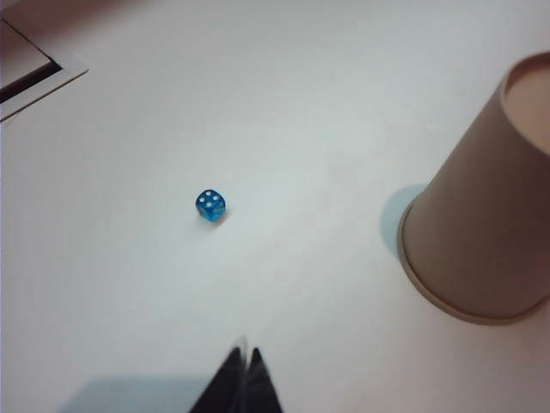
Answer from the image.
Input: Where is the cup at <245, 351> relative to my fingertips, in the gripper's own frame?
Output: left by 0.3 inches / down by 2.3 inches / forward by 2.2 inches
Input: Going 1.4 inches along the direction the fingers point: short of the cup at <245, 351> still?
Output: yes
